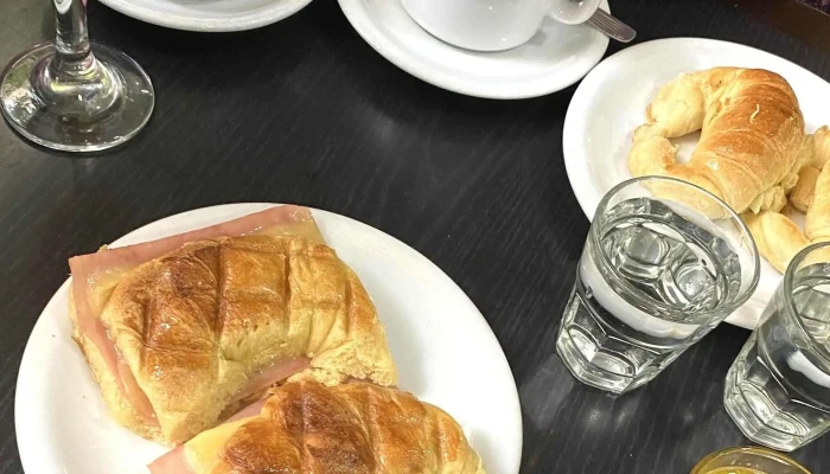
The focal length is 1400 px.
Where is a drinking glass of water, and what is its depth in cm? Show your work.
Location: (653, 281)
Edges: (580, 378), (715, 198)
Apparent size = √((715 - 580)² + (378 - 198)²) = 225 px
True size ≈ 8.4 cm
Distance = focal length × true size / apparent size = 1400 × 8.4 / 225 = 52.3 cm
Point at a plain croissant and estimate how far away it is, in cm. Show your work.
Location: (727, 135)
Edges: (637, 129), (803, 140)
Apparent size = √((803 - 637)² + (140 - 129)²) = 166 px
True size ≈ 6.9 cm
Distance = focal length × true size / apparent size = 1400 × 6.9 / 166 = 58.2 cm
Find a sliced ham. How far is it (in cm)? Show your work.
Location: (133, 256)
Edges: (78, 332), (313, 221)
Apparent size = √((313 - 78)² + (332 - 221)²) = 260 px
True size ≈ 8.9 cm
Distance = focal length × true size / apparent size = 1400 × 8.9 / 260 = 47.9 cm
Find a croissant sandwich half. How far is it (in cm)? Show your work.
Location: (221, 320)
Edges: (76, 339), (370, 301)
Apparent size = √((370 - 76)² + (339 - 301)²) = 296 px
True size ≈ 10.1 cm
Distance = focal length × true size / apparent size = 1400 × 10.1 / 296 = 47.8 cm
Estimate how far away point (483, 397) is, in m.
0.501
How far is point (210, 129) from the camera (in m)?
0.569
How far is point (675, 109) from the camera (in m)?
0.600
